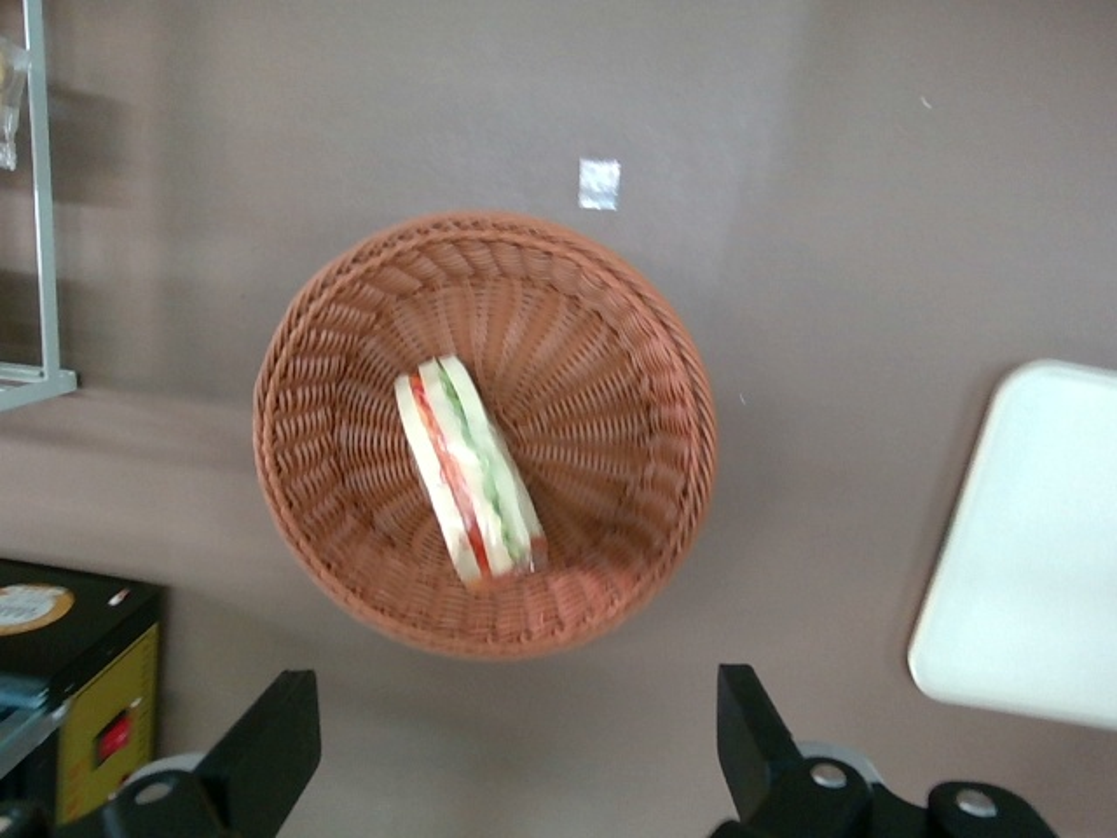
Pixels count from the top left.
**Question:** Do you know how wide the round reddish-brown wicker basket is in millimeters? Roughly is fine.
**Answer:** Somewhere near 292 mm.

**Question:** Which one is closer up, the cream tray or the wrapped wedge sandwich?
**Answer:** The nearer one is the wrapped wedge sandwich.

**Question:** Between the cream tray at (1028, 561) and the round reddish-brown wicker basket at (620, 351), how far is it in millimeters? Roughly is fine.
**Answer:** It comes to 349 mm.

